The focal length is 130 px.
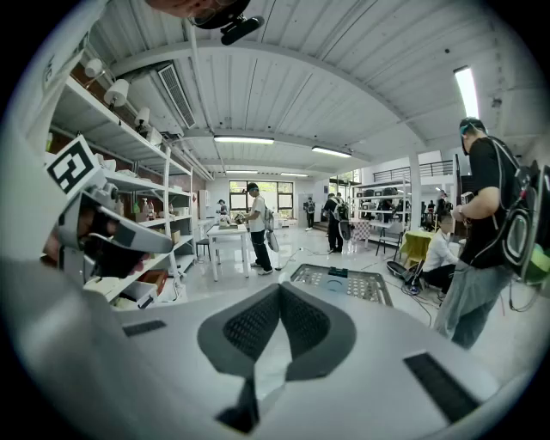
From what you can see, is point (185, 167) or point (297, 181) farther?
point (297, 181)

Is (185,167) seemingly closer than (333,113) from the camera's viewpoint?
No

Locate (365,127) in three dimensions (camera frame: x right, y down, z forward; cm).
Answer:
(192.1, -201.0, 218.5)

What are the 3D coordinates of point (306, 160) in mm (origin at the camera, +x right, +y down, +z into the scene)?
(1039, -2171, 4512)

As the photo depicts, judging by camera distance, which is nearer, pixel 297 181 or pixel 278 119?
pixel 278 119

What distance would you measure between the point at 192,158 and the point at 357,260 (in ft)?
15.520

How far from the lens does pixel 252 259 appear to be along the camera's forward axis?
277.3 cm

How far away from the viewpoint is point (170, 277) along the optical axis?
59.03 inches

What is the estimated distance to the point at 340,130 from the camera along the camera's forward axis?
8.145 ft

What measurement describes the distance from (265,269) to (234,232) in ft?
2.891

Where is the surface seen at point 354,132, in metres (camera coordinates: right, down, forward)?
(1.802, -2.040, 2.482)

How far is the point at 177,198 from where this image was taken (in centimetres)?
231.3

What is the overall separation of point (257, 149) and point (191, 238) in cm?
309.1

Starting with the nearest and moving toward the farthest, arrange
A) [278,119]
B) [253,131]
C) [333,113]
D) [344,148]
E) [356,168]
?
[333,113], [278,119], [253,131], [344,148], [356,168]

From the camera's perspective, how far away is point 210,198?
5258 mm

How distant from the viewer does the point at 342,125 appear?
7.575 ft

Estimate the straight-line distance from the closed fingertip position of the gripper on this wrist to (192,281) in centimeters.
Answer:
237.5

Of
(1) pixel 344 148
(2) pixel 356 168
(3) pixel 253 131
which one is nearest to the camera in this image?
(3) pixel 253 131

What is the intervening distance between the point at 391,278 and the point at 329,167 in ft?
15.770

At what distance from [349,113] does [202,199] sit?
215.77 inches

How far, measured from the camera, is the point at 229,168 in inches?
192.57

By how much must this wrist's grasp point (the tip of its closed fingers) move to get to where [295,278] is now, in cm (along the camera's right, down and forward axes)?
(12.6, 36.4, 75.5)

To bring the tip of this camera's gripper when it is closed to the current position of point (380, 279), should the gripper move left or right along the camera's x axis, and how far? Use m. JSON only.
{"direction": "right", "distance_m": 0.695}

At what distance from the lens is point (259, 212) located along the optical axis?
2069 millimetres

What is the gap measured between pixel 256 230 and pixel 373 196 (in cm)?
366.1

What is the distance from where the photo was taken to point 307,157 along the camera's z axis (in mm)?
4282

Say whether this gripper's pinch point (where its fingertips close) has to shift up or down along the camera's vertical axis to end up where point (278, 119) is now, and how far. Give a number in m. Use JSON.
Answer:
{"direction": "up", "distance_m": 2.060}
